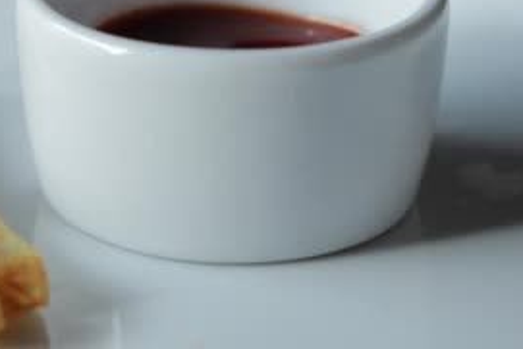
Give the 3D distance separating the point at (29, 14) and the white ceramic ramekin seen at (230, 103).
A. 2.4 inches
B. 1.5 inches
B.
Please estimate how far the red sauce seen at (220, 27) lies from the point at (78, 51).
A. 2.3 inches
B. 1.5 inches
B.
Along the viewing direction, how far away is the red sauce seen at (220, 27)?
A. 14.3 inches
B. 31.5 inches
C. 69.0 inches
A.
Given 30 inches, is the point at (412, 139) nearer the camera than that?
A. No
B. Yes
B.
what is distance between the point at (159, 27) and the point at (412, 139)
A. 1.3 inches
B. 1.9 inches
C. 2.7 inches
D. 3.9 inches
B.
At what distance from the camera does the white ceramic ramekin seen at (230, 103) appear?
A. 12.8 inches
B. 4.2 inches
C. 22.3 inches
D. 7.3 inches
A.
